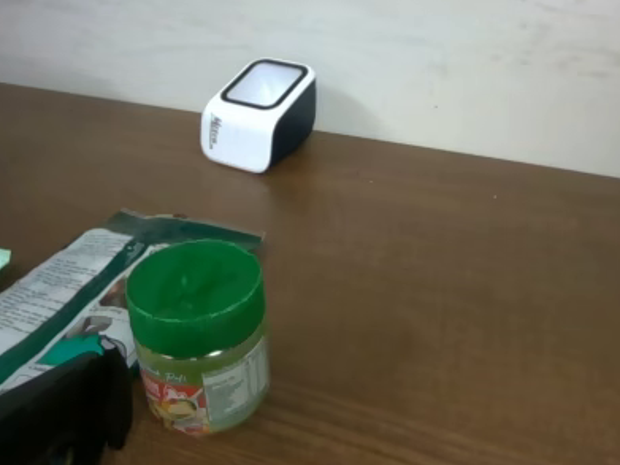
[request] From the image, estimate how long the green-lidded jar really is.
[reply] Around 9.8 centimetres
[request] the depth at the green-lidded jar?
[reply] Around 25.3 centimetres
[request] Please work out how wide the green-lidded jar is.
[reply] Around 6.1 centimetres
